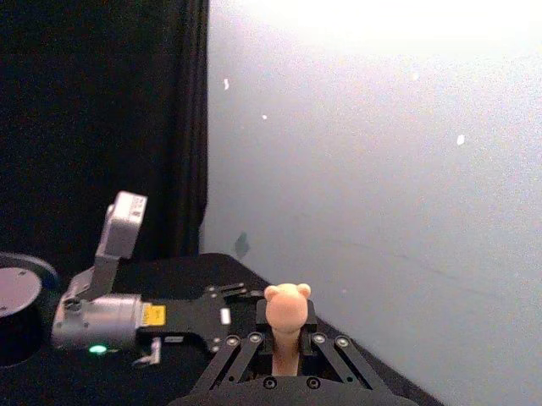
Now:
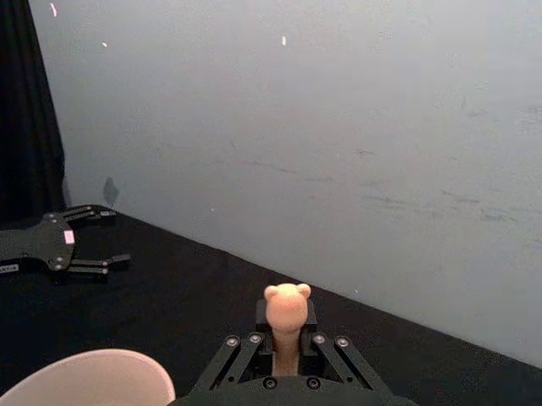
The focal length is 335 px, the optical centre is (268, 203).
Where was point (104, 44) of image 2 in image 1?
[263, 116]
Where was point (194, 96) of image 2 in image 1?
[344, 175]
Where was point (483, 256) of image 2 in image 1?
out of view
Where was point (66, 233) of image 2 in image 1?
[223, 311]
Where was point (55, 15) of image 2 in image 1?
[226, 88]
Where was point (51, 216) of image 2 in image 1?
[211, 290]
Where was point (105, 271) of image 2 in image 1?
hidden
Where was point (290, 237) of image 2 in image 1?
[433, 346]
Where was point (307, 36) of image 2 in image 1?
[490, 138]
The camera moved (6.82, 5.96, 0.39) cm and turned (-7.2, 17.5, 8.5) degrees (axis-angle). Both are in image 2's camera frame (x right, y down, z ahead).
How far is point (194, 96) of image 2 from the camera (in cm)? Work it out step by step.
Same point in image 1: (344, 175)
Lens distortion: small
With the camera's turn undone = (344, 175) rotated by (7.2, -17.5, -8.5) degrees = (233, 129)
Disparity in x = 233 - 194 = 39 px
Pixels from centre = 233 - 268 = -35 px
Depth = (focal length * move right - pixels from centre * move ahead) / disparity = (335 * 6.82 - (-35) * 0.39) / 39 = (2284.7 - (-13.65)) / 39 = 2298.35 / 39 = 58.9 cm
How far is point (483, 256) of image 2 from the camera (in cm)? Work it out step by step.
Same point in image 1: out of view, so can't triangulate
Depth ~ 39.0 cm
